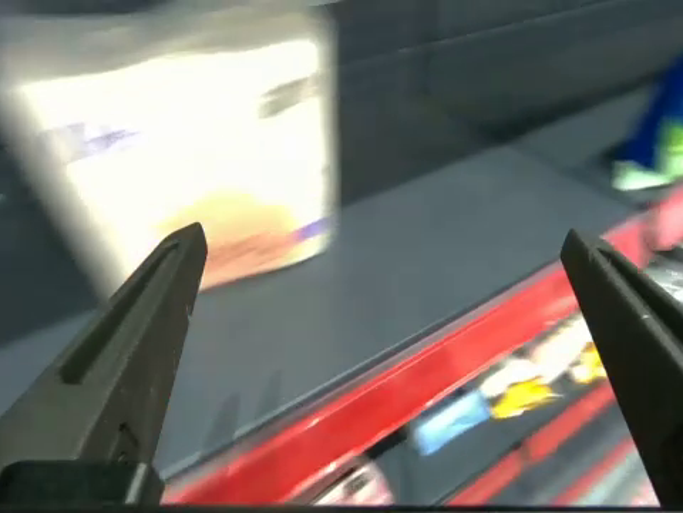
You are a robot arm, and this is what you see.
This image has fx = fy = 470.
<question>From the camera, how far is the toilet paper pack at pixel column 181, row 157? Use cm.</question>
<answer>approx. 26.5 cm</answer>
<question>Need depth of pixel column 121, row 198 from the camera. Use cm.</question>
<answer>approx. 27.1 cm</answer>
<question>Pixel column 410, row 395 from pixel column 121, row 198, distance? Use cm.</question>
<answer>approx. 21.3 cm</answer>
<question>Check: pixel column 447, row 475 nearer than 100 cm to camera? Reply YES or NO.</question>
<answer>YES</answer>
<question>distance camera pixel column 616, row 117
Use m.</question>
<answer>approx. 0.505 m</answer>
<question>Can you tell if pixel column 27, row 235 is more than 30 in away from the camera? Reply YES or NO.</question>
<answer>NO</answer>
